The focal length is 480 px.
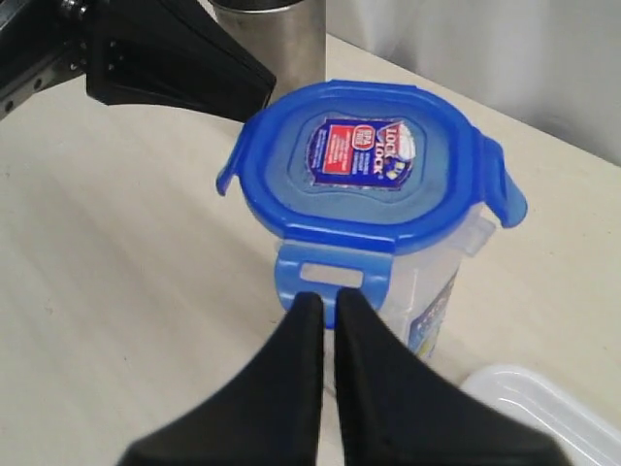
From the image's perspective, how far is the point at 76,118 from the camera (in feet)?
1.74

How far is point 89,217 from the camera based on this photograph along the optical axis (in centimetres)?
42.2

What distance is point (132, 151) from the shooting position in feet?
1.58

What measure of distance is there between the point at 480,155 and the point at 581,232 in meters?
0.25

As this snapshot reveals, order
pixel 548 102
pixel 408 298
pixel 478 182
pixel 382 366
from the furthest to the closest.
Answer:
pixel 548 102 → pixel 408 298 → pixel 478 182 → pixel 382 366

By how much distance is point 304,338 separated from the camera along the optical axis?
90mm

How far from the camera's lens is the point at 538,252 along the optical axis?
1.170 ft

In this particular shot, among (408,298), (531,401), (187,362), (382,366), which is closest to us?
(382,366)

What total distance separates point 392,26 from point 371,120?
15.37 inches

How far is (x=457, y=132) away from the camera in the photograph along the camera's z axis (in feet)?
0.56

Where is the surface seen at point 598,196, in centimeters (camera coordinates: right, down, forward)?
(23.2, -1.5, 38.9)

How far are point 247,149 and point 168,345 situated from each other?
0.21 meters

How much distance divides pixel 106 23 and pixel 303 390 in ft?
0.56

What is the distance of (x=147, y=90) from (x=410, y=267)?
0.463ft

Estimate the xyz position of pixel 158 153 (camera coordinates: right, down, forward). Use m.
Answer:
(-0.150, -0.061, 0.476)

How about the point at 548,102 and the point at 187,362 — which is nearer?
the point at 187,362

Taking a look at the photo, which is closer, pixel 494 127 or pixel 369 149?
pixel 369 149

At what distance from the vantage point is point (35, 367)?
0.33m

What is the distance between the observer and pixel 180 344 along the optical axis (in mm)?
330

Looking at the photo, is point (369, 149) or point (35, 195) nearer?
point (369, 149)

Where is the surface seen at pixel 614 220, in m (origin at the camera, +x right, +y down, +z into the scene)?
(0.234, 0.004, 0.370)

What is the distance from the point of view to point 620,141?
40.3 cm

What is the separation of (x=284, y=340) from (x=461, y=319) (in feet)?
0.87
